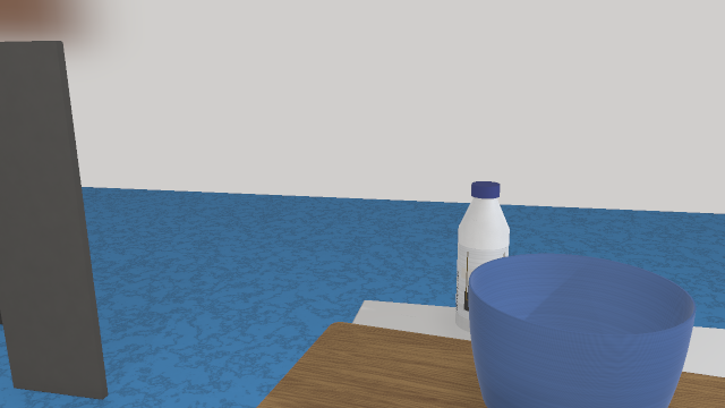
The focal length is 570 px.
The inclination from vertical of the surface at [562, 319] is 10 degrees.
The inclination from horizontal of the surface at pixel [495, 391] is 78 degrees.
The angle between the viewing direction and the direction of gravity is 76 degrees.
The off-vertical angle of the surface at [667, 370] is 6 degrees.
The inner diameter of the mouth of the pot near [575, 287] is 17 cm.
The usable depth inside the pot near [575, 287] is 10 cm.
